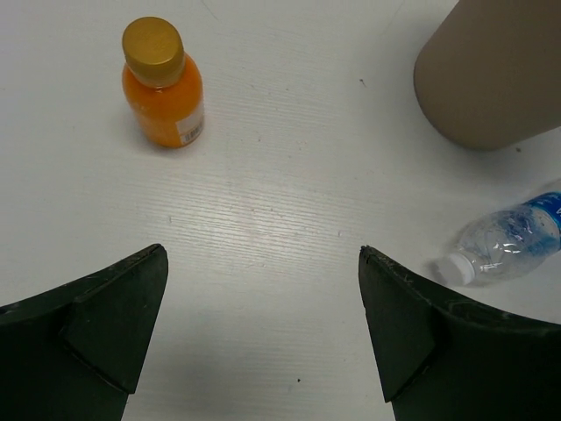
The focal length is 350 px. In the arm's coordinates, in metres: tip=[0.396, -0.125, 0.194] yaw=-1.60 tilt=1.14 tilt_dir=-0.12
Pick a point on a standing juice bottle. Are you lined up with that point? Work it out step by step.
Standing juice bottle: pixel (164, 87)
Spot straight below the gripper: (230, 278)
Gap right in the image ≈ -0.061 m
Gap up in the image ≈ 0.131 m
Image right, in the arm's axes = (cos(yaw), sin(yaw)) = (cos(-1.60), sin(-1.60)) = (-0.029, -1.000)
Image up, in the arm's axes = (-sin(yaw), cos(yaw)) = (1.000, -0.029)
Move = gap right * image right + gap up * image up = -0.061 * (-0.029, -1.000) + 0.131 * (1.000, -0.029) = (0.133, 0.057) m
New position = tip + move = (0.396, -0.125) + (0.133, 0.057) = (0.529, -0.068) m
Distance to move = sqrt(0.133^2 + 0.057^2) = 0.145 m
Lined up (within 0.02 m)? 0.145 >= 0.02, so no
